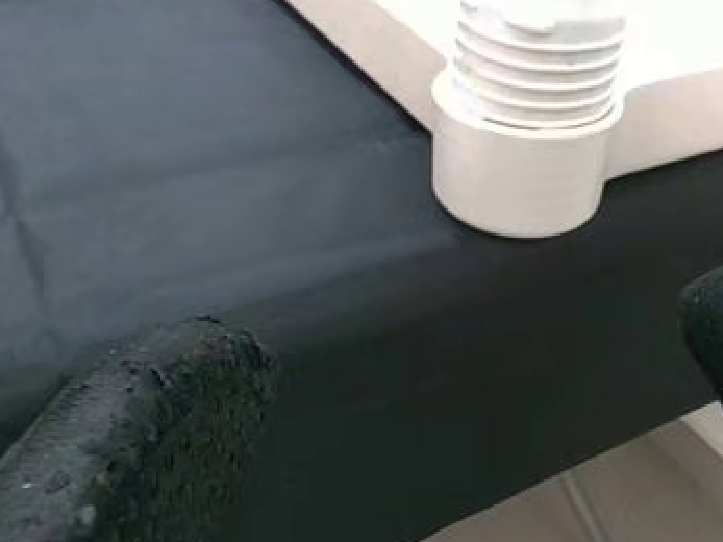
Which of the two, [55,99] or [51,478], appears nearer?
[51,478]

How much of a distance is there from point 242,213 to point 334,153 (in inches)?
1.90

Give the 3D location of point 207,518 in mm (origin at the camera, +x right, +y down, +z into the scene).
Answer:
(-15, 25, 87)

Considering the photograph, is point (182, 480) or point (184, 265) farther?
point (184, 265)

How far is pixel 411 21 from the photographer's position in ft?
1.023

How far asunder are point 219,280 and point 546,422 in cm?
12.2

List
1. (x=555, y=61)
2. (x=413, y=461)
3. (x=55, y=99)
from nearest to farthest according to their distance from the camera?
(x=555, y=61) → (x=413, y=461) → (x=55, y=99)

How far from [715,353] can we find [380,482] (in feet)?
0.616

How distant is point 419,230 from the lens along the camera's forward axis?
10.63 inches

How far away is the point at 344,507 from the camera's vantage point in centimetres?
26.8

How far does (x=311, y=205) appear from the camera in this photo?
0.283 m

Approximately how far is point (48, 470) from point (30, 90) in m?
0.312

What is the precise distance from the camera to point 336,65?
0.369m

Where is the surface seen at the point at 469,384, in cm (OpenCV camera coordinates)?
(3.4, 3.7, 26.6)

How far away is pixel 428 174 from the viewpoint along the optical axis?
0.297m

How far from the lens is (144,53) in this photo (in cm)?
37.8

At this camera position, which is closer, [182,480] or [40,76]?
[182,480]

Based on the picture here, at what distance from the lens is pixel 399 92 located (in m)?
0.327

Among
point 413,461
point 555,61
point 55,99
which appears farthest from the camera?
point 55,99

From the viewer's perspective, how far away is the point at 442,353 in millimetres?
257

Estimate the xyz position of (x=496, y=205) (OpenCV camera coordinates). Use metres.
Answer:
(0.041, -0.019, 0.252)

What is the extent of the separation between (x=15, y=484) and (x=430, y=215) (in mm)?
218

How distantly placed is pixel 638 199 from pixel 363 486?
0.129 meters
